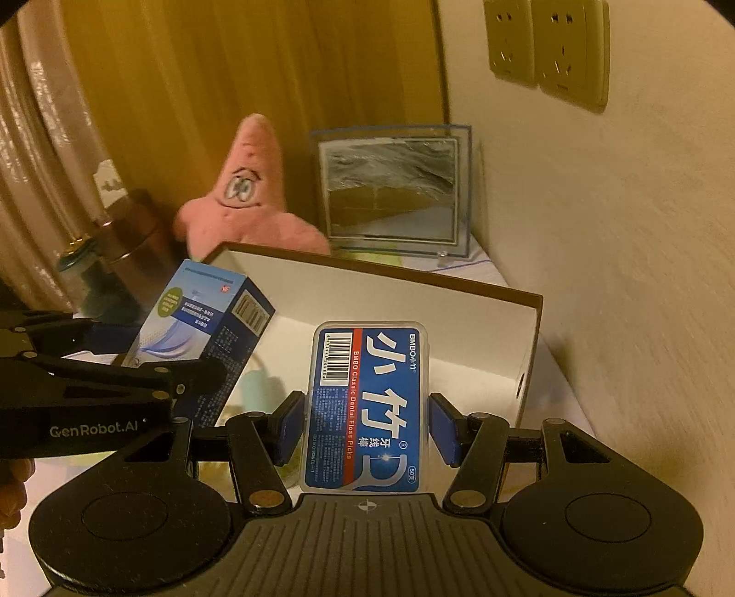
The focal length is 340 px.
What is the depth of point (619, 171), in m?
0.170
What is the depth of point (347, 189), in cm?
44.2
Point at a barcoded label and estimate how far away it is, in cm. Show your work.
Pixel: (338, 343)
Endpoints: (322, 357), (349, 360)
Size in pixels = √((349 − 322)² + (360 − 357)²) = 27 px
Physical size ≈ 1.1 cm
Distance from the camera = focal length × physical size ÷ size in pixels = 340 × 1.1 ÷ 27 = 13.9 cm
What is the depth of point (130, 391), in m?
0.098
